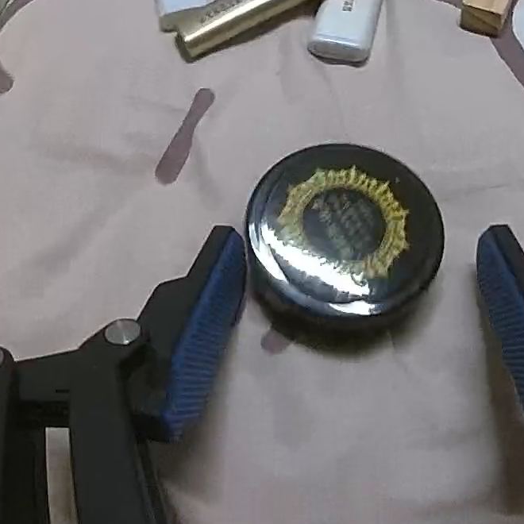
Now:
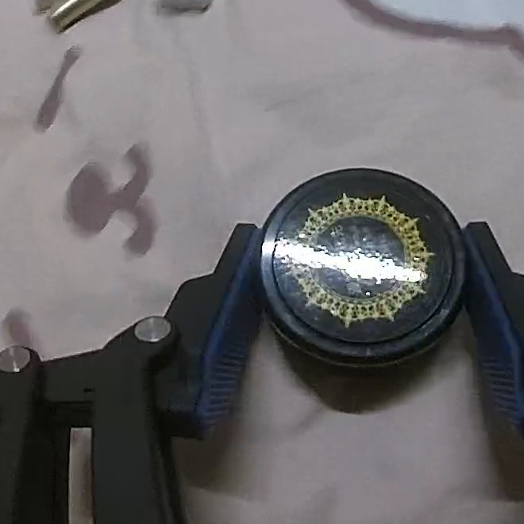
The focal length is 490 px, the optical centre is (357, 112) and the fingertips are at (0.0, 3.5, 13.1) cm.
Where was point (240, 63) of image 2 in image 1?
[401, 136]
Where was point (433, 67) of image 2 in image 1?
out of view
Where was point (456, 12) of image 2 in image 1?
out of view
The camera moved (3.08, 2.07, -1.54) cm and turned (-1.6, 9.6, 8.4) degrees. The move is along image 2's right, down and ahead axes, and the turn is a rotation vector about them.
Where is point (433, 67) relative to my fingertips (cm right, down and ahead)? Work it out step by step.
Match in image 1: out of view, so can't triangulate
Depth ≈ 17.6 cm
Right of the camera = (x − centre x) × depth ÷ focal length = (433 − 357) × 17.6 ÷ 490 = 2.7 cm
Down from the camera = (y − centre y) × depth ÷ focal length = (67 − 112) × 17.6 ÷ 490 = -1.6 cm
From the fingertips = (right, down, depth) − fingertips = (2.7, -1.6, 17.6) − (0.0, 3.5, 13.1) = (2.7, -5.1, 4.5) cm
Is that point where the fingertips would close? no
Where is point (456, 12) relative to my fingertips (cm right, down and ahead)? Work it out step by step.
Match in image 1: out of view, so can't triangulate
Depth ≈ 19.9 cm
Right of the camera ≈ 4.1 cm
Down from the camera ≈ -4.2 cm
From the fingertips = (right, down, depth) − fingertips = (4.1, -4.2, 19.9) − (0.0, 3.5, 13.1) = (4.1, -7.7, 6.8) cm
Is that point where the fingertips would close? no
